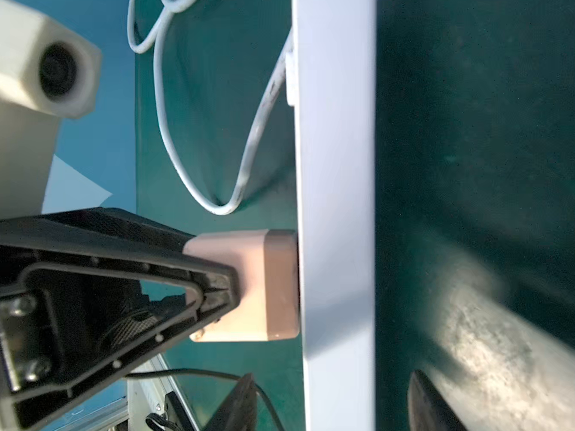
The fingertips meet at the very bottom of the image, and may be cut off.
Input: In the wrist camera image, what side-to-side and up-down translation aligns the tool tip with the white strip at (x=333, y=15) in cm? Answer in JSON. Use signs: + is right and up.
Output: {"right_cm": 0.1, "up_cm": 10.3}
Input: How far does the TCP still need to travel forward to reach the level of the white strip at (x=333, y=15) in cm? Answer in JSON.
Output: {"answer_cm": 3.7}
